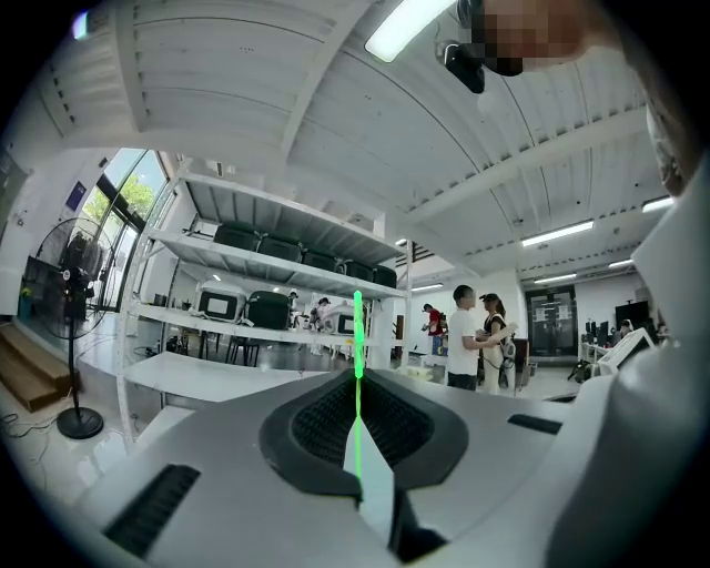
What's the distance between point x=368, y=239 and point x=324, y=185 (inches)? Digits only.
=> 39.6
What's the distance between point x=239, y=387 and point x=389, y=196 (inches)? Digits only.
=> 106.1
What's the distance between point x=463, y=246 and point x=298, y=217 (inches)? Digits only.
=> 135.4
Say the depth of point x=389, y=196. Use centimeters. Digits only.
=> 225.2
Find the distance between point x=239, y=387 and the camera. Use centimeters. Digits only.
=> 81.3
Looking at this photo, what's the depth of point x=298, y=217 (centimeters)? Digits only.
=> 122.9
